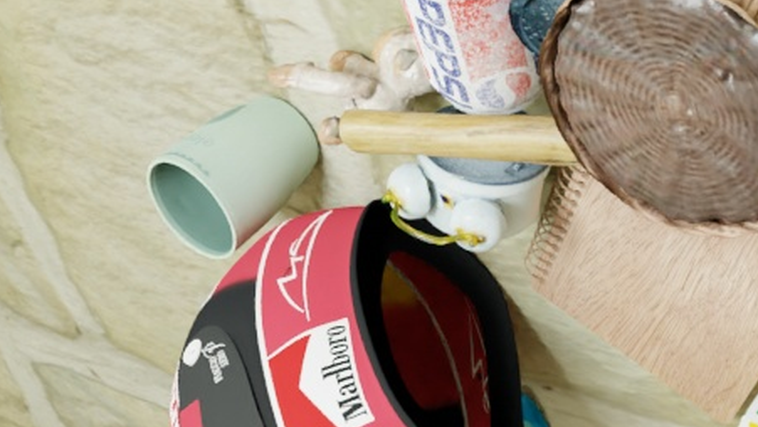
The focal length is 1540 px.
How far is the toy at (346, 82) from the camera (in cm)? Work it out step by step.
Endpoints: (275, 86), (410, 32)
Physical span ≈ 9.2 cm
Apparent span = √((410 − 275)² + (86 − 32)²) = 145 px
Distance from the camera = focal length × physical span / apparent span = 1540 × 9.2 / 145 = 97.7 cm
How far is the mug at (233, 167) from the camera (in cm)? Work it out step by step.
Endpoints: (169, 229), (300, 111)
Physical span ≈ 12.6 cm
Apparent span = √((300 − 169)² + (229 − 111)²) = 176 px
Distance from the camera = focal length × physical span / apparent span = 1540 × 12.6 / 176 = 110.2 cm
